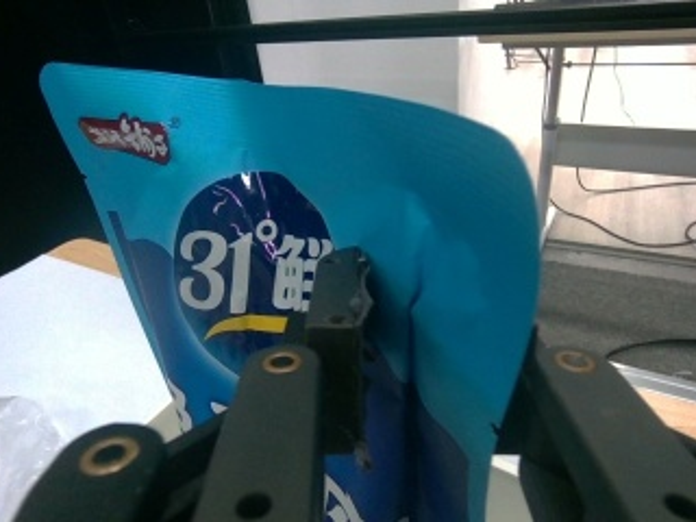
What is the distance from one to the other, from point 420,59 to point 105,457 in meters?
1.61

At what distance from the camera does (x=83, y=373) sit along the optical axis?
0.41 m

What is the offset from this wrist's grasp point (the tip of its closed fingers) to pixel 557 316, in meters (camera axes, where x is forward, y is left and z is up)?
(1.212, -0.586, -0.149)

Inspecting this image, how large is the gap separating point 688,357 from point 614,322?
0.19 metres

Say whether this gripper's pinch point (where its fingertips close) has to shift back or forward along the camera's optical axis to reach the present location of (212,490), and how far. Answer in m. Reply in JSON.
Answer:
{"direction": "back", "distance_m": 0.061}

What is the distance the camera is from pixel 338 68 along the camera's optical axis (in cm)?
164.7

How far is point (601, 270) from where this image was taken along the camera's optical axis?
1469mm

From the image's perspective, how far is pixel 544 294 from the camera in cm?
140.6

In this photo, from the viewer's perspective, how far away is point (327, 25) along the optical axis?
101.4 cm

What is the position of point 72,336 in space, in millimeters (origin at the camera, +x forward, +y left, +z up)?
(462, 267, -73)

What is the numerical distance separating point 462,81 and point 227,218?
1.54 meters

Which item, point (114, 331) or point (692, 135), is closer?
point (114, 331)

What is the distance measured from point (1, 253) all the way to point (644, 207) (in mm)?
2113

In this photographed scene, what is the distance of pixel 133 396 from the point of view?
385mm

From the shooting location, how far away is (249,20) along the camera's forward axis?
1.66 metres

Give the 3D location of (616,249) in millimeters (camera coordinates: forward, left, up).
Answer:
(1561, -905, 40)

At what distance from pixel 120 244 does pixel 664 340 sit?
4.564ft

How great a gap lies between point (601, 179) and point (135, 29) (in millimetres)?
1809

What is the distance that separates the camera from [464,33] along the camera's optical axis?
881 mm

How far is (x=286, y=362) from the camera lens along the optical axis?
7.5 centimetres

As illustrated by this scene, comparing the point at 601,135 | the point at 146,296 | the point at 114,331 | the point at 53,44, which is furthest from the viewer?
the point at 601,135

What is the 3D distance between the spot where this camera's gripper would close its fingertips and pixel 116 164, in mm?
107

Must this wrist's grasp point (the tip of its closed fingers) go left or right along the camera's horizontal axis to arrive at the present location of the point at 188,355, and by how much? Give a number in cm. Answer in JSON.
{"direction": "left", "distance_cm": 7.0}

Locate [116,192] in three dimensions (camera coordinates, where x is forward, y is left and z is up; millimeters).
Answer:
(162, 79, 23)

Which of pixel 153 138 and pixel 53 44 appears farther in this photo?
pixel 53 44

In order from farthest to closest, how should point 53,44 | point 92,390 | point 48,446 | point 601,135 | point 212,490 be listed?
point 601,135 → point 53,44 → point 92,390 → point 48,446 → point 212,490
